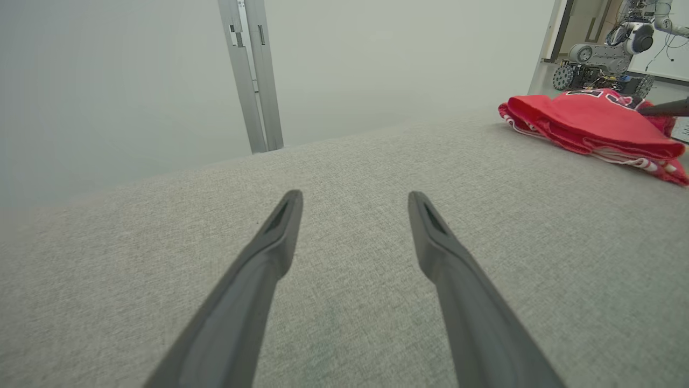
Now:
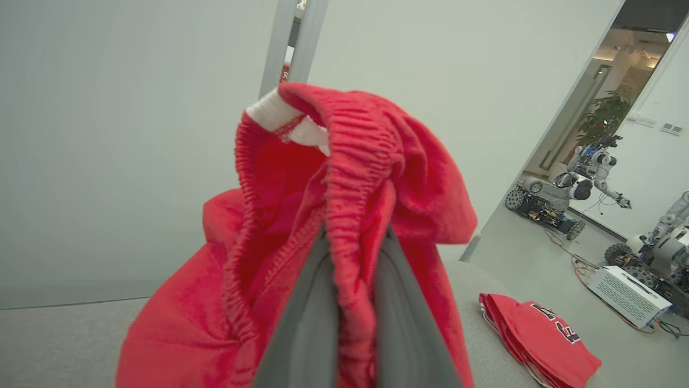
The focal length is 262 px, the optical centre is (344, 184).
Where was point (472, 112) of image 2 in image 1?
out of view
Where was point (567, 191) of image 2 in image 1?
[624, 47]
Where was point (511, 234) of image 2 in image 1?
hidden
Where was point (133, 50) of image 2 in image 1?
out of view
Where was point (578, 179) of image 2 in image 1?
[634, 28]
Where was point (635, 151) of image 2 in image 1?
out of view
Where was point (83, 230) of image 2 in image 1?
[106, 173]
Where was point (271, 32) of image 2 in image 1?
out of view
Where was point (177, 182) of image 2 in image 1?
[169, 99]
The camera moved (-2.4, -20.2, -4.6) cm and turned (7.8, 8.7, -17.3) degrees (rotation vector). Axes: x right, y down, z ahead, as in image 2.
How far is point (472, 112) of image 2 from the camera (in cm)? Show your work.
Match in image 1: out of view, so can't triangulate
Depth by eye ~ 76.5 cm
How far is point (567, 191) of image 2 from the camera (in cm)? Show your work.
Match in image 1: (624, 47)
Lens distortion: too large to triangulate
Depth by eye ~ 237.0 cm
